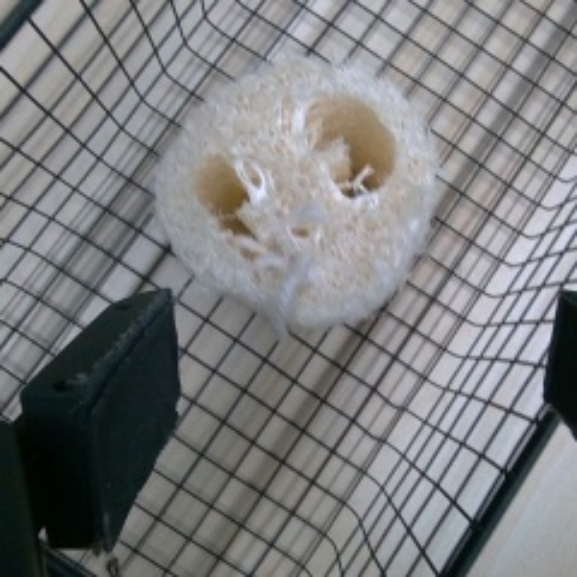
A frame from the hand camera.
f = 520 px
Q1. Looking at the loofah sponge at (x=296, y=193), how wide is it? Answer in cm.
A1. Around 6 cm.

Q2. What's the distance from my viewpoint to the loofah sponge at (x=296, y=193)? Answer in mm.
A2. Around 110 mm.

